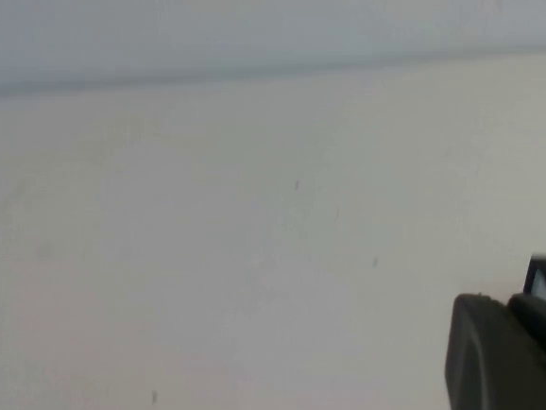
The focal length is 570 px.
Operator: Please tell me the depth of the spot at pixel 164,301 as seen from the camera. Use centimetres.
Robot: ~33.9 centimetres
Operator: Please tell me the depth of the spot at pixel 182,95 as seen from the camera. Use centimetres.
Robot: ~60.4 centimetres
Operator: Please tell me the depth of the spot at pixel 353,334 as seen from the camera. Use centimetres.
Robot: ~30.0 centimetres
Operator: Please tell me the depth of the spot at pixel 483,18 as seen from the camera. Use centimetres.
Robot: ~59.3 centimetres
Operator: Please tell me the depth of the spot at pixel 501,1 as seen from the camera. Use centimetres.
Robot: ~58.3 centimetres
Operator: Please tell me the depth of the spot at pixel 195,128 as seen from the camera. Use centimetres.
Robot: ~53.2 centimetres
